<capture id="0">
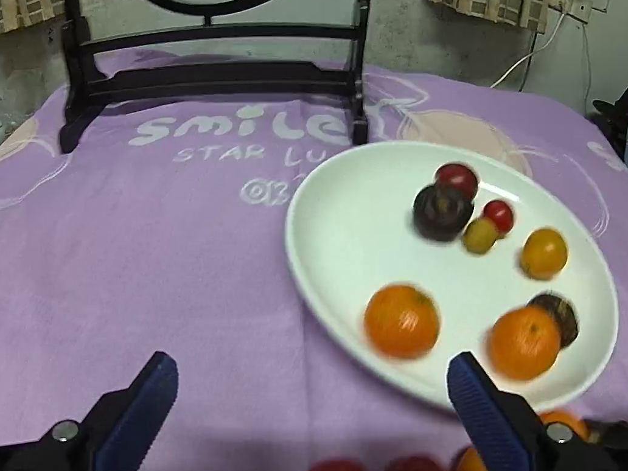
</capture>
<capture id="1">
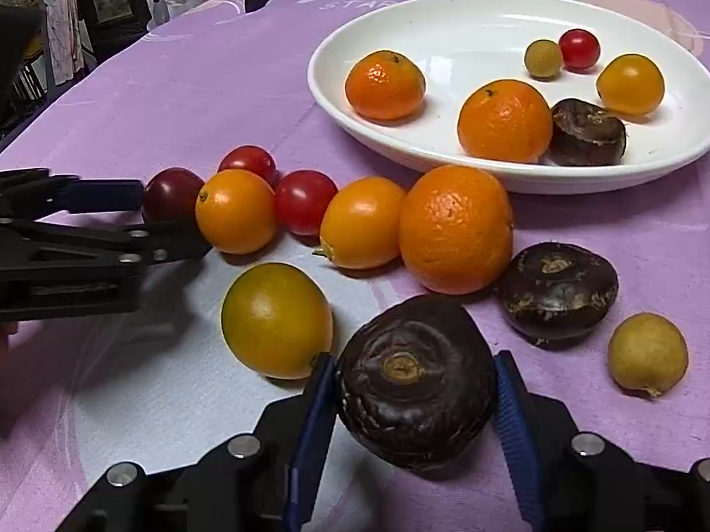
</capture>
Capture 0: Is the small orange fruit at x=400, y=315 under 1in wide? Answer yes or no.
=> no
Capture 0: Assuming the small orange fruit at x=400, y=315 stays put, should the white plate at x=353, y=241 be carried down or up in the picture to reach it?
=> down
